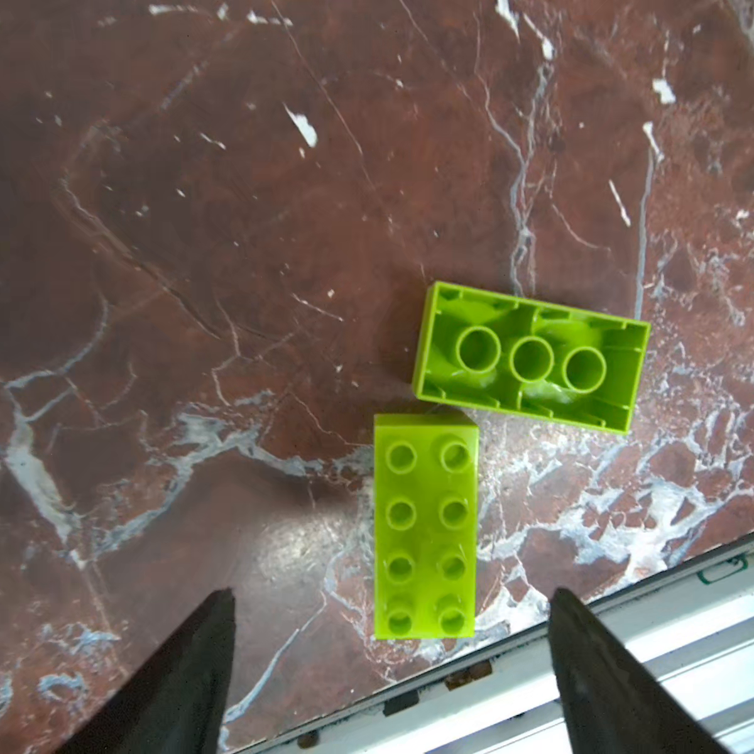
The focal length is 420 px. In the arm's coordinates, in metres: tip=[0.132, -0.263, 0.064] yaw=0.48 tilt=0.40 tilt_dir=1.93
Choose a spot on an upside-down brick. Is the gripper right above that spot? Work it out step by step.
Upside-down brick: at (528, 356)
Where the gripper would land: (380, 547)
Error right in the picture ≈ 0.044 m
Error up in the picture ≈ 0.055 m
Picture right, in the arm's axes = (cos(yaw), sin(yaw)) = (cos(0.48), sin(0.48)) = (0.887, 0.462)
Picture up, in the arm's axes = (-sin(yaw), cos(yaw)) = (-0.462, 0.887)
Move = error right * picture right + error up * picture up = 0.044 * (0.887, 0.462) + 0.055 * (-0.462, 0.887) = (0.014, 0.069) m
Goal = tip + move = (0.132, -0.263) + (0.014, 0.069) = (0.146, -0.194) m
Length of the move = sqrt(0.014^2 + 0.069^2) = 0.070 m
Lined up (within 0.02 m)? 0.070 >= 0.02, so no
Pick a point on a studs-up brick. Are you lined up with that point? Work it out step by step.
Studs-up brick: at (425, 526)
Where the gripper would land: (380, 547)
Error right in the picture ≈ 0.014 m
Error up in the picture ≈ 0.006 m
Picture right, in the arm's axes = (cos(yaw), sin(yaw)) = (cos(0.48), sin(0.48)) = (0.887, 0.462)
Picture up, in the arm's axes = (-sin(yaw), cos(yaw)) = (-0.462, 0.887)
Move = error right * picture right + error up * picture up = 0.014 * (0.887, 0.462) + 0.006 * (-0.462, 0.887) = (0.010, 0.012) m
Goal = tip + move = (0.132, -0.263) + (0.010, 0.012) = (0.142, -0.251) m
Length of the move = sqrt(0.010^2 + 0.012^2) = 0.016 m
Lined up (within 0.02 m)? 0.016 < 0.02, so yes
